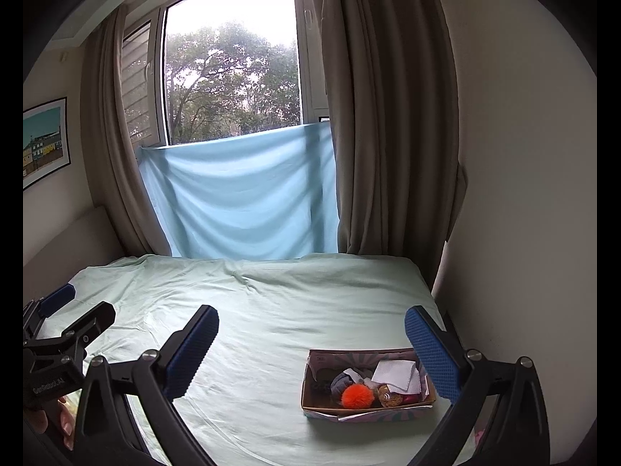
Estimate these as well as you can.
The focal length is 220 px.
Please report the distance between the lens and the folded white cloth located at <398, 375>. 17.1 inches
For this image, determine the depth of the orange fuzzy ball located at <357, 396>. 15.0 inches
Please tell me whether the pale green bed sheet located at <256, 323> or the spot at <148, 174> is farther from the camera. the spot at <148, 174>
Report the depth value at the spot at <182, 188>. 44.1 inches
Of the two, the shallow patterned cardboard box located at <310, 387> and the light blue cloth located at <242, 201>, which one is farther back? the light blue cloth
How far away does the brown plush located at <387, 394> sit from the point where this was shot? 15.5 inches
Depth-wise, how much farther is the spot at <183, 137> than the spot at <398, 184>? 5.7 inches
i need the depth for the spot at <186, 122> 37.7 inches
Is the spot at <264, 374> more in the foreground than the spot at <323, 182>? yes
